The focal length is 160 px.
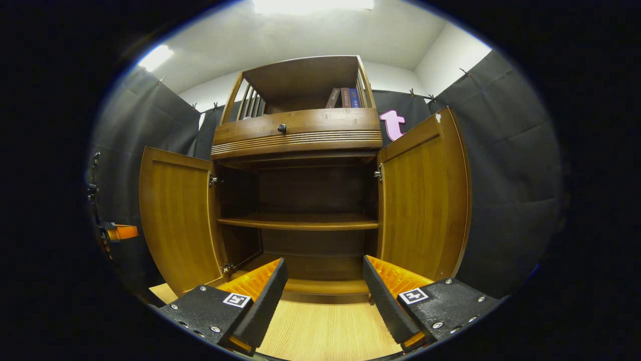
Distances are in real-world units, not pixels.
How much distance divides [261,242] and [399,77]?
2347 millimetres

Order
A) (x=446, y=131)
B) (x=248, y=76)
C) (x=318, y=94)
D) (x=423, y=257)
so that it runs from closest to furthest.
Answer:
(x=446, y=131) → (x=423, y=257) → (x=248, y=76) → (x=318, y=94)

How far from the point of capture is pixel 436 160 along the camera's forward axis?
0.186 metres

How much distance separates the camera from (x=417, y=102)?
1025 mm

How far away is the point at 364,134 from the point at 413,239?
0.327 m

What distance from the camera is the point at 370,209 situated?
24.49 inches

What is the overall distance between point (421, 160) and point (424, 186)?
4.9 cm

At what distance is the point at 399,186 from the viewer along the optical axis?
320 millimetres

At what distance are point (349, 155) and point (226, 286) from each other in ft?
1.387

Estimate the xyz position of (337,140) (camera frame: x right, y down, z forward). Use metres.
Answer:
(0.043, -0.136, 0.419)

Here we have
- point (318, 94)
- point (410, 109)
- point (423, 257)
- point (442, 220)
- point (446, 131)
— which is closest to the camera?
point (446, 131)

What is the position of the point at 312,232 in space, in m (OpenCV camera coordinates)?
(-0.051, 0.309, 0.854)

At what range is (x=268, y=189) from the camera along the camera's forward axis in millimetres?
846

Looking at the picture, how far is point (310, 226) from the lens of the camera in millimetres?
455

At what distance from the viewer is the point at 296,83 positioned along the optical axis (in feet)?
2.447

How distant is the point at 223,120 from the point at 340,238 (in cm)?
86.8

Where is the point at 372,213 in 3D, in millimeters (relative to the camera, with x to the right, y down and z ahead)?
(197, 128, 585)

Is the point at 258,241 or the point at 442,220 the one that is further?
the point at 258,241

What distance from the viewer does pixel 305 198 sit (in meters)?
0.831

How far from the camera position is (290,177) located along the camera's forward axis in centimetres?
84.6

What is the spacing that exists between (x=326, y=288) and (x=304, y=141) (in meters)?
0.607

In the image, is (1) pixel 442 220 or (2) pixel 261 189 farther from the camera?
(2) pixel 261 189

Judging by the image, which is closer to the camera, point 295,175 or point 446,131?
point 446,131
